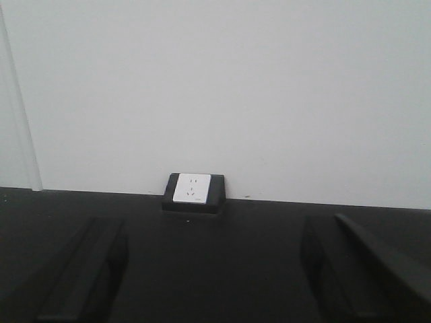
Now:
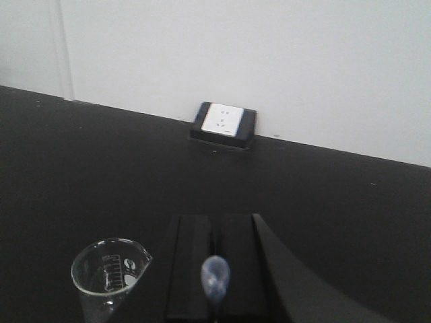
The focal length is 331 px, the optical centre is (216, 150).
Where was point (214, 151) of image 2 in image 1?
[187, 221]
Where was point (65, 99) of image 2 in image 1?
[33, 190]
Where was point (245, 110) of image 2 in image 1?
[212, 175]
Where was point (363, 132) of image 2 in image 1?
[327, 181]
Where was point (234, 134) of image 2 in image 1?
[205, 201]
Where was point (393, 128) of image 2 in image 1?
[354, 175]
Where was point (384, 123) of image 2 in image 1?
[344, 171]
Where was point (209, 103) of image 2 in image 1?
[178, 174]
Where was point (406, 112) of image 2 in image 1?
[361, 158]
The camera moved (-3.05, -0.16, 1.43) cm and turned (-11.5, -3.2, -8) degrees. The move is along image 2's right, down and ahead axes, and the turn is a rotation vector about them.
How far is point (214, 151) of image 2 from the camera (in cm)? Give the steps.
In image 1: (187, 221)
Lens distortion: small
With the camera's turn undone = (187, 221) rotated by (11.5, 3.2, 8) degrees = (201, 150)
Parallax in x = 201 - 214 = -13 px
Pixels from centre = 201 - 216 = -15 px
Depth = (focal length * move right - pixels from centre * move ahead) / parallax = (331 * (-3.05) - (-15) * 1.43) / (-13) = (-1009.55 - (-21.45)) / (-13) = -988.1 / (-13) = 76.0 cm
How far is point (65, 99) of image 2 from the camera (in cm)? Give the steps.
In image 1: (33, 190)
Lens distortion: small
With the camera's turn undone = (33, 190) rotated by (11.5, 3.2, 8) degrees = (57, 99)
Parallax in x = 57 - 65 = -8 px, too small to triangulate
Depth by eye ~ 100.4 cm
